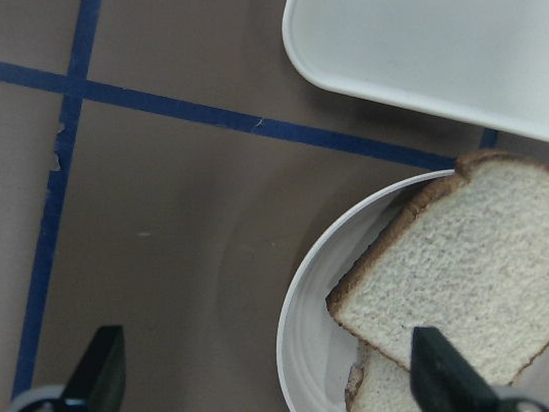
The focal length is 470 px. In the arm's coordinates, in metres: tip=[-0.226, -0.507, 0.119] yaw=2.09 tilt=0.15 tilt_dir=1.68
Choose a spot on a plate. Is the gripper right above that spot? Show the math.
Plate: at (411, 15)
Spot straight below the gripper: (222, 236)
Error right in the picture ≈ 0.106 m
Error up in the picture ≈ 0.120 m
Picture right, in the arm's axes = (cos(yaw), sin(yaw)) = (cos(2.09), sin(2.09)) = (-0.496, 0.868)
Picture up, in the arm's axes = (-sin(yaw), cos(yaw)) = (-0.868, -0.496)
Move = error right * picture right + error up * picture up = 0.106 * (-0.496, 0.868) + 0.120 * (-0.868, -0.496) = (-0.157, 0.032) m
Goal = tip + move = (-0.226, -0.507) + (-0.157, 0.032) = (-0.383, -0.475) m
Distance to move = sqrt((-0.157)^2 + 0.032^2) = 0.160 m
Lined up (within 0.02 m)? 0.160 >= 0.02, so no
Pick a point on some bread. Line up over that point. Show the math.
Bread: at (459, 265)
Spot straight below the gripper: (222, 236)
Error right in the picture ≈ 0.123 m
Error up in the picture ≈ -0.012 m
Picture right, in the arm's axes = (cos(yaw), sin(yaw)) = (cos(2.09), sin(2.09)) = (-0.496, 0.868)
Picture up, in the arm's axes = (-sin(yaw), cos(yaw)) = (-0.868, -0.496)
Move = error right * picture right + error up * picture up = 0.123 * (-0.496, 0.868) + (-0.012) * (-0.868, -0.496) = (-0.051, 0.113) m
Goal = tip + move = (-0.226, -0.507) + (-0.051, 0.113) = (-0.277, -0.394) m
Distance to move = sqrt((-0.051)^2 + 0.113^2) = 0.124 m
Lined up before moving (within 0.02 m)? 0.124 >= 0.02, so no
